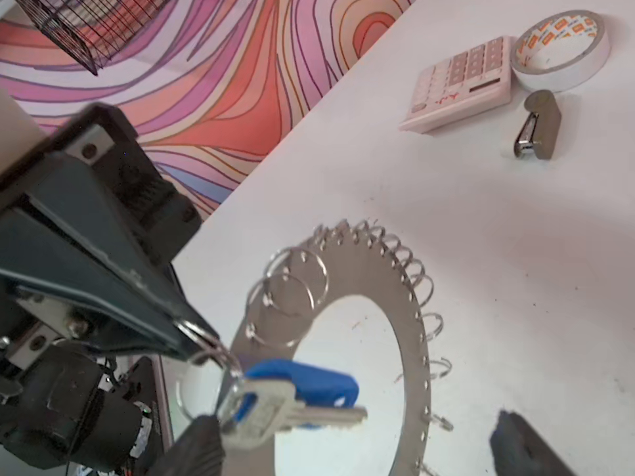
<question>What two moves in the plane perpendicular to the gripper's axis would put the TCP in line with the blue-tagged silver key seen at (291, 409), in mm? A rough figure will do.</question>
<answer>16 mm left, 25 mm down</answer>
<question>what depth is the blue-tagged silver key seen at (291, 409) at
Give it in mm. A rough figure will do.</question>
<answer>129 mm</answer>
